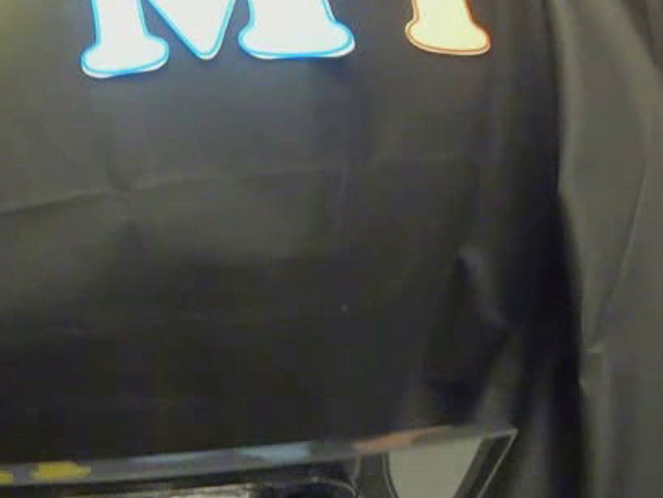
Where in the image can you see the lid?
[214,479]

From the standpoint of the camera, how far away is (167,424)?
812 mm

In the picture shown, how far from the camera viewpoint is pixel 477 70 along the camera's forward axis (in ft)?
2.690

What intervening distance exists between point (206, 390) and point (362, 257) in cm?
35.3

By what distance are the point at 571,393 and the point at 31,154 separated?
2.888 feet

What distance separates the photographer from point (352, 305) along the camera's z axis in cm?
86.9

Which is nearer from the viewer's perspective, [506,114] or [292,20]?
[292,20]

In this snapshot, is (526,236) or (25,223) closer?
(25,223)

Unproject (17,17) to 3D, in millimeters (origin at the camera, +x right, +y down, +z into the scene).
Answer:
(-368, -387, 565)

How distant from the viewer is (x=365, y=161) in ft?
2.601

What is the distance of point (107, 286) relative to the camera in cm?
70.3

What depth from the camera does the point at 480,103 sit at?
0.844 meters

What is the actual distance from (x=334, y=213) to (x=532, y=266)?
38.2 cm

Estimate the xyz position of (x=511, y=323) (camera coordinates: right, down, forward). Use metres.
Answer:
(0.357, 0.141, 0.985)

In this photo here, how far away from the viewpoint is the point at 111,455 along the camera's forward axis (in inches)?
31.34

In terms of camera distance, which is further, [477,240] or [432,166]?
[477,240]

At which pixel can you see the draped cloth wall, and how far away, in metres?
(117, 284), 0.707 metres

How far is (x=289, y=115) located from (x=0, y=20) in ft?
1.375

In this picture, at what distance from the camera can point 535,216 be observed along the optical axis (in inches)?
34.25
